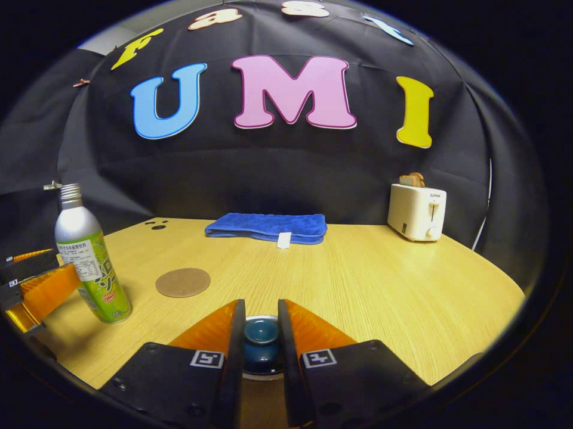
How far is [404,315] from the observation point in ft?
0.652

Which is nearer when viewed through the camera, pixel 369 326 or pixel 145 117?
pixel 369 326

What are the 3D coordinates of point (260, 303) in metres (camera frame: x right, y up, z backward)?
(-0.034, -0.147, -0.249)

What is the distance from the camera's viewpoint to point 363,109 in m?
0.504

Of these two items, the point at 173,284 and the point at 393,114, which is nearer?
the point at 173,284

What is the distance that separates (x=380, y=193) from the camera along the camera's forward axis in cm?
65.0

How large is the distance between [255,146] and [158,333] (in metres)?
0.605

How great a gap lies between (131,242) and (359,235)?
0.740 metres

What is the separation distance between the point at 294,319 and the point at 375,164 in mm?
638

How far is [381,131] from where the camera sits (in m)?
0.536

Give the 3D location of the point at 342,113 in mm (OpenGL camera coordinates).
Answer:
(191, 363, -515)

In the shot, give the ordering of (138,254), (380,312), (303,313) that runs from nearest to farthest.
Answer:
(303,313) < (380,312) < (138,254)

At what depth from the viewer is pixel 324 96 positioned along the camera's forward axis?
19.28 inches

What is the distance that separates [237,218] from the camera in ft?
2.236

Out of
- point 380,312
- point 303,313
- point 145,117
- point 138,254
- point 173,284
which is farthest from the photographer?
point 145,117

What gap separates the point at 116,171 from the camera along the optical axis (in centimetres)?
58.4

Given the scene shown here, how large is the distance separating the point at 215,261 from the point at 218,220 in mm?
308

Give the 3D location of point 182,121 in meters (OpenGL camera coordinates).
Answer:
(-0.341, 0.370, -0.516)

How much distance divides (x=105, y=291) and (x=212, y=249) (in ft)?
1.131

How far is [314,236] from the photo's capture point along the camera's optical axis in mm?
534

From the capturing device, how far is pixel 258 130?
1.820ft

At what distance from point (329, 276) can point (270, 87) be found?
61.4cm

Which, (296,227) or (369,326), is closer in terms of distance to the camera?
(369,326)
